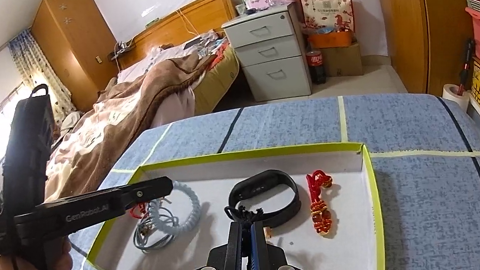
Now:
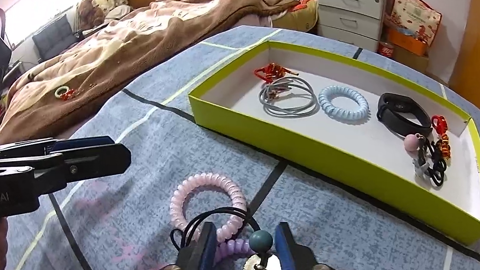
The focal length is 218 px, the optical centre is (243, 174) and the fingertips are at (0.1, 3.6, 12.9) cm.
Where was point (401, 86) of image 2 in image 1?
[264, 158]
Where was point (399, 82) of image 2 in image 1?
[262, 155]
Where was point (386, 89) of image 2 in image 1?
[247, 171]
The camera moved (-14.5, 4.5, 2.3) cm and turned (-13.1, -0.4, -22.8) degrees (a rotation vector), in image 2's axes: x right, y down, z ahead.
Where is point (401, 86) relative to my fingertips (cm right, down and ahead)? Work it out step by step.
Same point in image 1: (264, 158)
Lens distortion: too large to triangulate
Estimated depth ≈ 18.1 cm
Right of the camera ≈ 17.5 cm
Down from the camera ≈ -9.9 cm
Offset = (right, down, depth) − fingertips = (17.5, -9.9, 18.1) − (0.1, 3.6, 12.9) = (17.4, -13.5, 5.2) cm
Would the fingertips close on that exact spot? no
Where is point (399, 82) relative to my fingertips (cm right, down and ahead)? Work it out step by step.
Same point in image 1: (262, 155)
Lens distortion: too large to triangulate
Estimated depth ≈ 18.0 cm
Right of the camera ≈ 17.3 cm
Down from the camera ≈ -10.3 cm
Offset = (right, down, depth) − fingertips = (17.3, -10.3, 18.0) − (0.1, 3.6, 12.9) = (17.2, -13.9, 5.1) cm
Would the fingertips close on that exact spot? no
